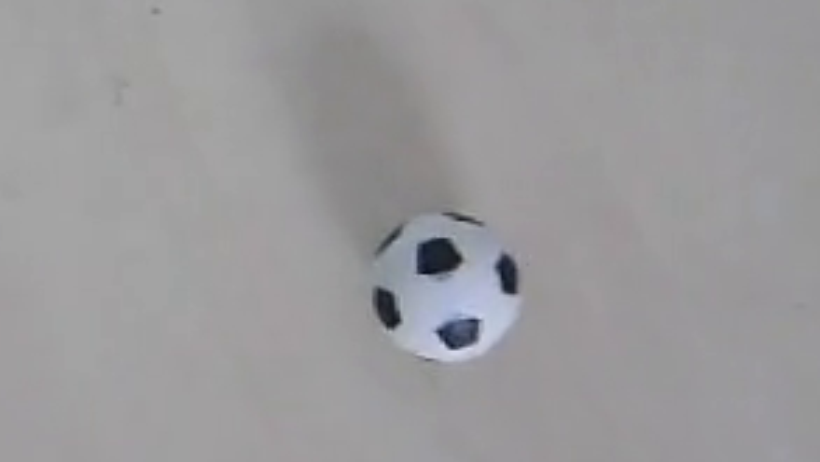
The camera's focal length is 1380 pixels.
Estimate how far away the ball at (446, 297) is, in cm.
31.7
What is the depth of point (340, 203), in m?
0.355
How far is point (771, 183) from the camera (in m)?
0.341
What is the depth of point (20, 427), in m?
0.352
